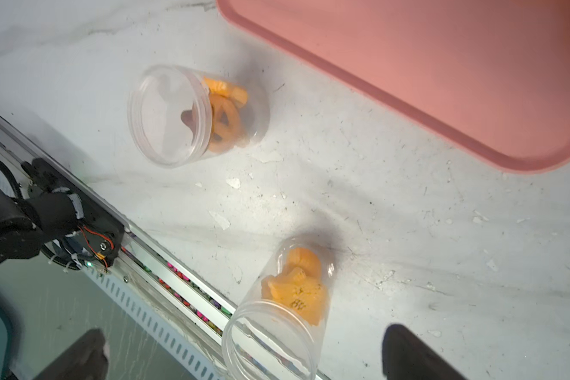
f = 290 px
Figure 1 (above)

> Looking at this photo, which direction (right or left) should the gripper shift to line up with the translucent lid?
Left
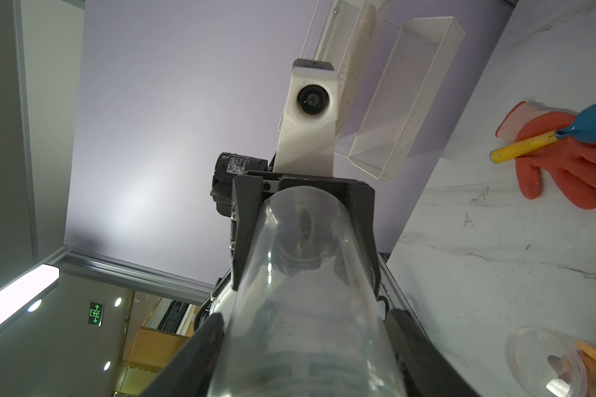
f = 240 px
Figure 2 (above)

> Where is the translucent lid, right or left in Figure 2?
Right
